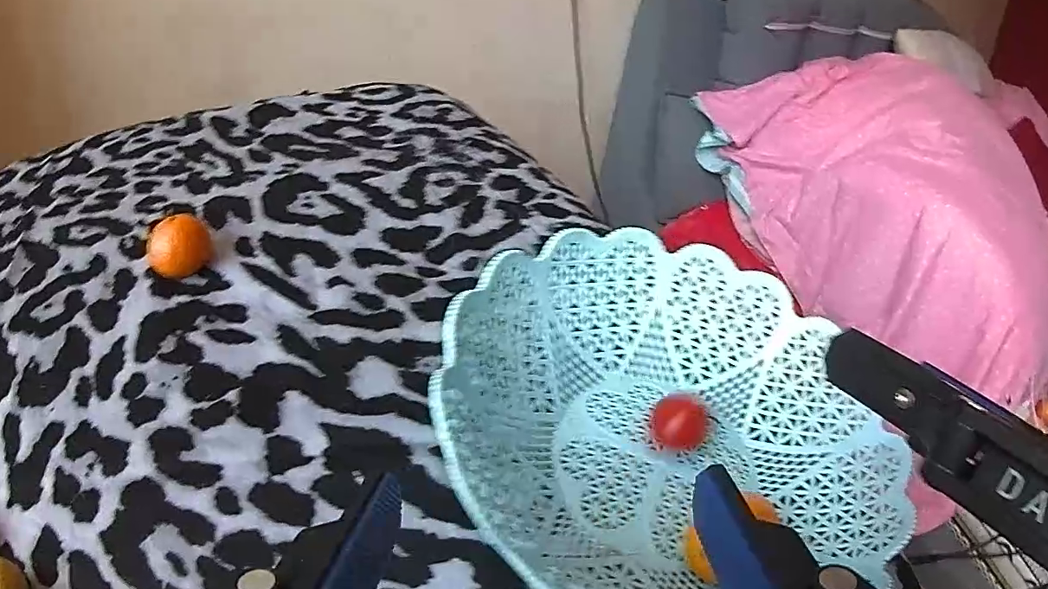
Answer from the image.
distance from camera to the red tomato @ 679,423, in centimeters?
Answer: ~23.0 centimeters
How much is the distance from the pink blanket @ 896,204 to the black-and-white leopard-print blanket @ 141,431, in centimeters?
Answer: ~103.2 centimeters
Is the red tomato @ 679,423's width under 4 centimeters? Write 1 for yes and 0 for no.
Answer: 1
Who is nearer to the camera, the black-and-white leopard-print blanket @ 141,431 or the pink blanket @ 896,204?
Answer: The black-and-white leopard-print blanket
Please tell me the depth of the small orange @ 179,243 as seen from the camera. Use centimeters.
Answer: ~24.1 centimeters
